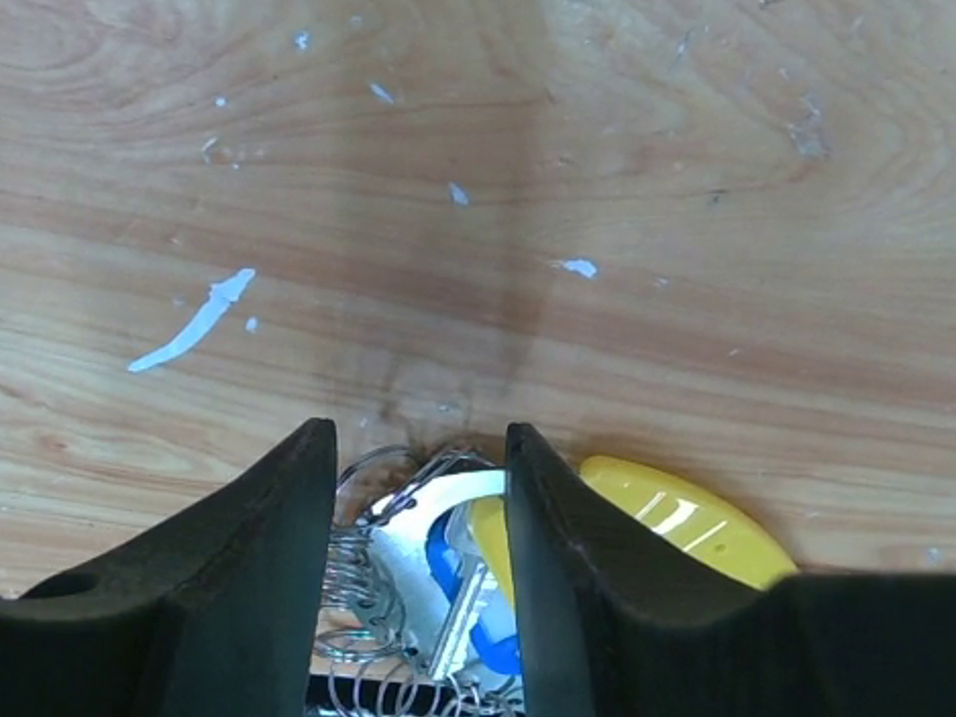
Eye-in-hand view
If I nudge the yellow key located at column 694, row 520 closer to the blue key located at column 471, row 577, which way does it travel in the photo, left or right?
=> left
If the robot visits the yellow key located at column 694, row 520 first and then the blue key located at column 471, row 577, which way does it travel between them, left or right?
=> left
